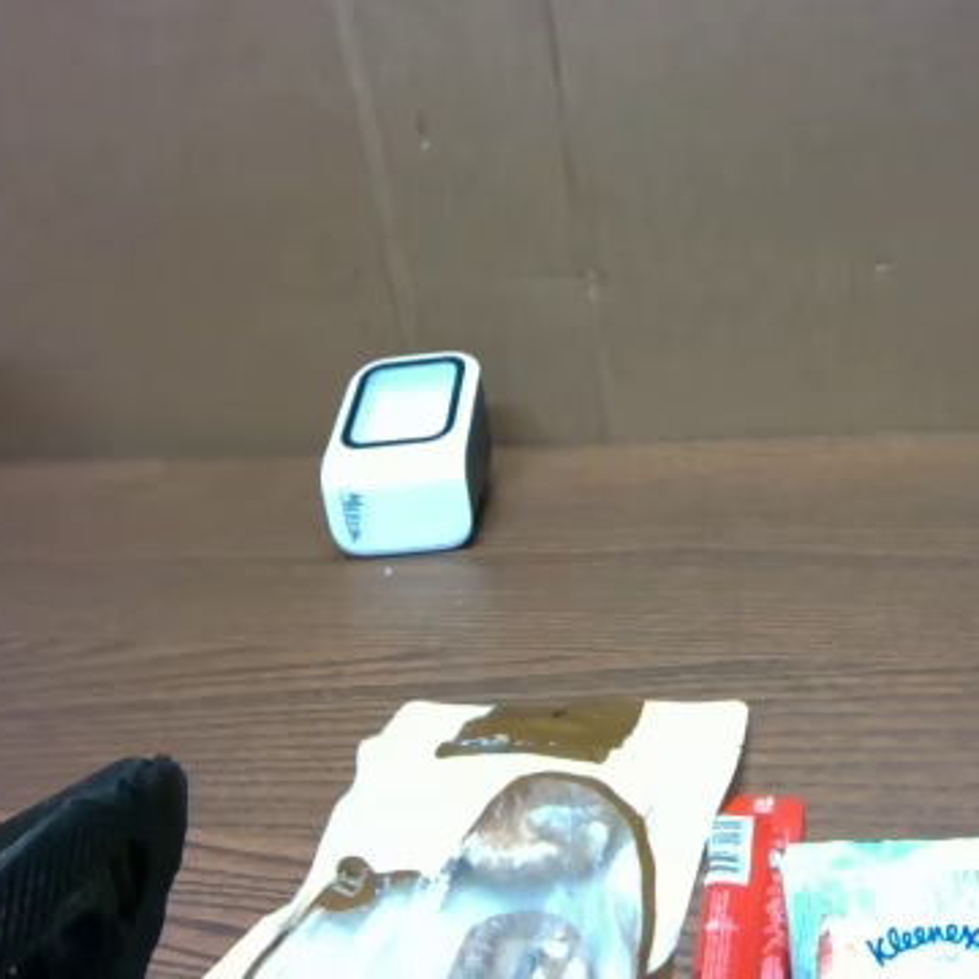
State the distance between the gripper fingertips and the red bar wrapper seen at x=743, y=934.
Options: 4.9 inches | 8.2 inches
8.2 inches

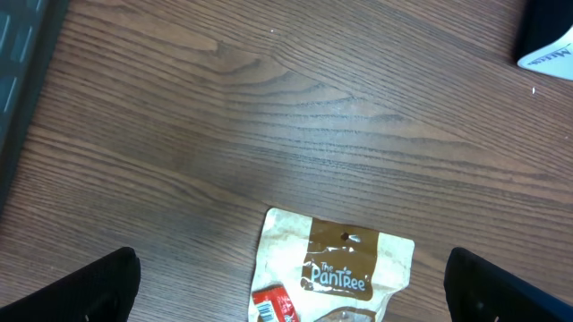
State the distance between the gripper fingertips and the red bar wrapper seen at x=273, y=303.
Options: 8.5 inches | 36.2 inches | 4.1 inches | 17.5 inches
8.5 inches

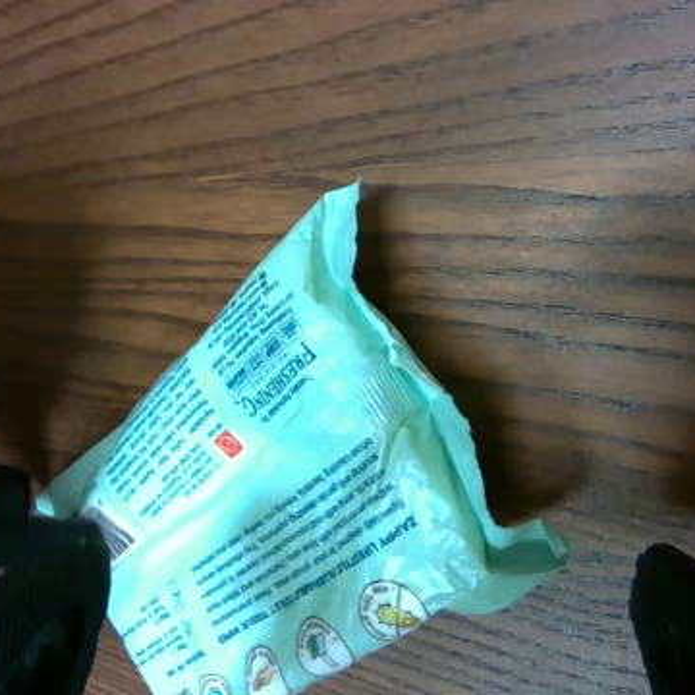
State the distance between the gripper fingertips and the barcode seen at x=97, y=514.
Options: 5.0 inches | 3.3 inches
3.3 inches

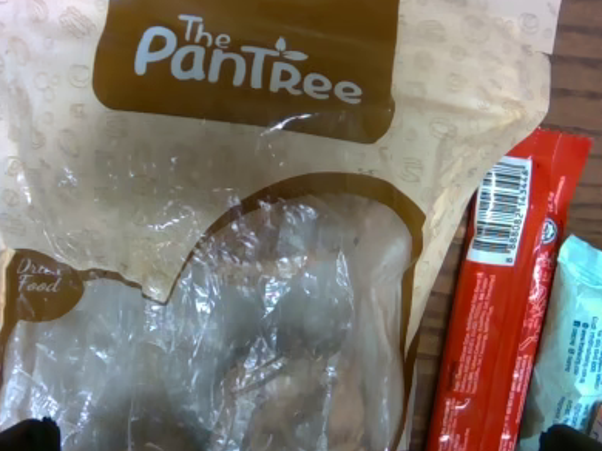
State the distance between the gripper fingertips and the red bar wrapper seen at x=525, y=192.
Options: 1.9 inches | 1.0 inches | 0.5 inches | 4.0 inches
4.0 inches

